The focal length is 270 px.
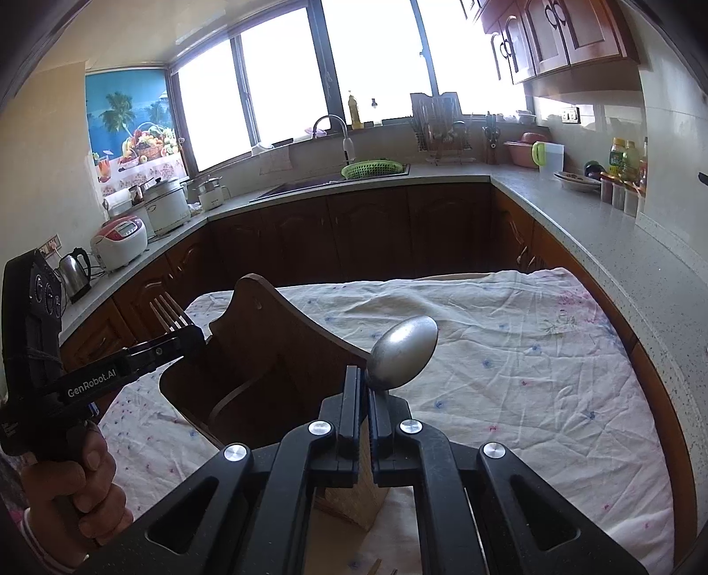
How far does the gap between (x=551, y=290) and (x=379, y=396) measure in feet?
1.281

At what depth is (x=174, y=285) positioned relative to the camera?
3.530 feet

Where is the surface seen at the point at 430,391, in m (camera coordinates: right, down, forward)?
(0.073, 0.091, 0.267)

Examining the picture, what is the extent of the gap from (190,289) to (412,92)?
67.95 inches

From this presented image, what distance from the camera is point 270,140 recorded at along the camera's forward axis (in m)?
1.658

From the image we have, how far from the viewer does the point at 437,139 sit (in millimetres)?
1161

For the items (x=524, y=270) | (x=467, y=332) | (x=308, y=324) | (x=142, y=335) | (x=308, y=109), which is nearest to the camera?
(x=308, y=324)

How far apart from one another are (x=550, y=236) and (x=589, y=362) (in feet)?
1.223

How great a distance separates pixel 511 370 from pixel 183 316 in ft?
1.047

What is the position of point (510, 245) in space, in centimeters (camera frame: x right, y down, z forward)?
(51.1, -19.8, 81.1)

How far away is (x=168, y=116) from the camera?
1.403m

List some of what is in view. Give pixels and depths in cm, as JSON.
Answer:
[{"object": "cloth-covered tabletop", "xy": [531, 376], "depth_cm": 24.8}, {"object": "spoon", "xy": [403, 352], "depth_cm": 10.1}, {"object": "wooden holder", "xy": [266, 354], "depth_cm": 15.8}]

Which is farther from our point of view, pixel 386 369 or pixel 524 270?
pixel 524 270

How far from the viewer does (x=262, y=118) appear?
1560 millimetres

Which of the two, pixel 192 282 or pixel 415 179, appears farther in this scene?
pixel 192 282

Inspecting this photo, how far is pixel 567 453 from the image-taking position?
0.543 feet

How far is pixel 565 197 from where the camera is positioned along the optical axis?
0.599 meters

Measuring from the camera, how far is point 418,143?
4.025 ft
